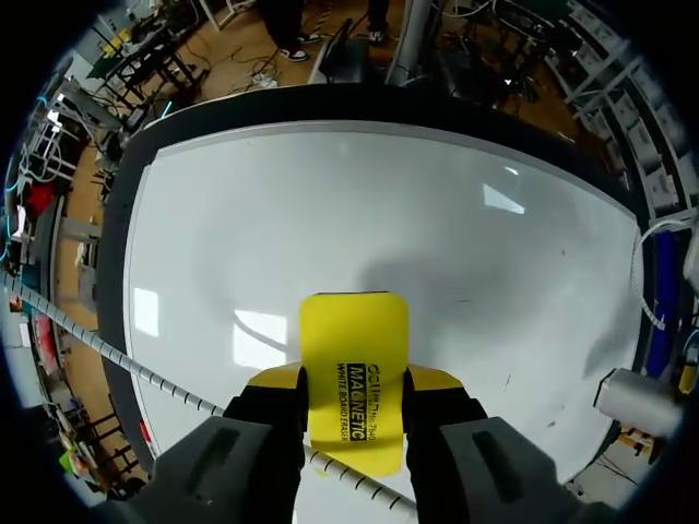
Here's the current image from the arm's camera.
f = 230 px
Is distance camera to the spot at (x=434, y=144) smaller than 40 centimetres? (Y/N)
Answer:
Y
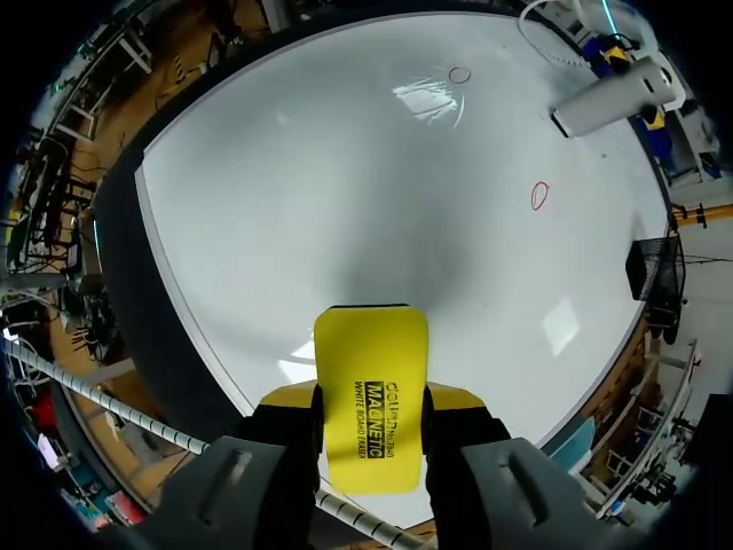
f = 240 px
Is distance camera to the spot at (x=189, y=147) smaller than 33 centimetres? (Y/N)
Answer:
Y
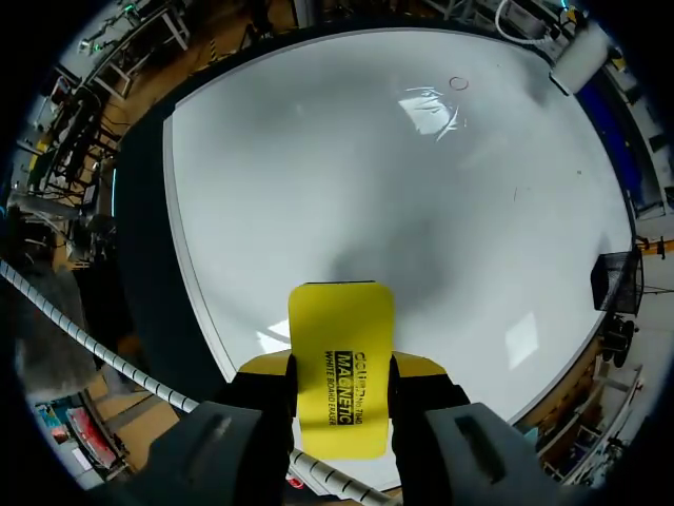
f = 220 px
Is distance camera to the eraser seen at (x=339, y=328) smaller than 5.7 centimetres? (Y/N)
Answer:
N
